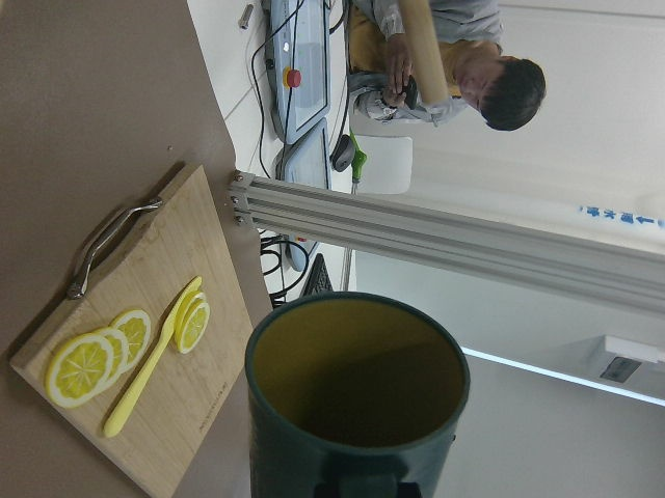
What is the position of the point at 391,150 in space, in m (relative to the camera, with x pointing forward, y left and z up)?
(2.213, -0.266, 0.463)

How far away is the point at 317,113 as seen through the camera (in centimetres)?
99.0

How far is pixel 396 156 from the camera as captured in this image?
222.8cm

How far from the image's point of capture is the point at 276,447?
163 millimetres

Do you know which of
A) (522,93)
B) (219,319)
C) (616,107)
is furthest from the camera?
(616,107)

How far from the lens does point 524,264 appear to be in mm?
487

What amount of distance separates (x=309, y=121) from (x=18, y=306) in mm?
712

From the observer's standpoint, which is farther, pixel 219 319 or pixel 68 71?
pixel 219 319

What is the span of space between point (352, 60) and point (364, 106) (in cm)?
15.6

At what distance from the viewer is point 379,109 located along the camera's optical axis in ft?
5.522

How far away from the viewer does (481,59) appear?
4.970 feet

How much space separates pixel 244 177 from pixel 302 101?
1.332 feet

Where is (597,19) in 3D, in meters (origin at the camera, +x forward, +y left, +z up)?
(2.065, -1.138, 1.002)

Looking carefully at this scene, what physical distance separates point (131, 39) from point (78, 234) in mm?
158

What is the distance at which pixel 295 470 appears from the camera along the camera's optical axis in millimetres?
160

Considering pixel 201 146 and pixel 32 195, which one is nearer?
pixel 32 195

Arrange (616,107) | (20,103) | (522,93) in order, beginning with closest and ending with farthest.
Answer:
(20,103), (522,93), (616,107)

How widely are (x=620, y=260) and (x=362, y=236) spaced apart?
25.3cm

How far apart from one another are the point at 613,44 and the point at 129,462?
245.1 cm

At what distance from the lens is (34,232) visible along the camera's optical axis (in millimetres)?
333

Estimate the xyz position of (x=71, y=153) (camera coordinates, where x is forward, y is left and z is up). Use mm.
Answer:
(346, 188, 71)

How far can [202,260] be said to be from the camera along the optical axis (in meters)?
0.518

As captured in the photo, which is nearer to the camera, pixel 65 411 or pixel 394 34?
pixel 65 411
